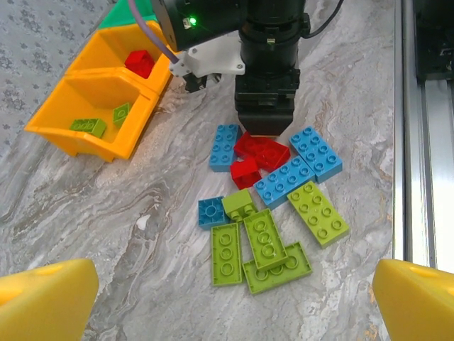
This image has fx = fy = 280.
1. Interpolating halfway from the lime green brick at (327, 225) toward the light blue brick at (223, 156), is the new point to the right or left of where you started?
left
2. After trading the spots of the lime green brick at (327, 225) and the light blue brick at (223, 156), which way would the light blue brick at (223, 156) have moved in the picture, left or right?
right
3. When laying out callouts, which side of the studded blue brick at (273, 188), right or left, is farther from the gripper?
right
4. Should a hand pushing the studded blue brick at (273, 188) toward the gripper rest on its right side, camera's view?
yes
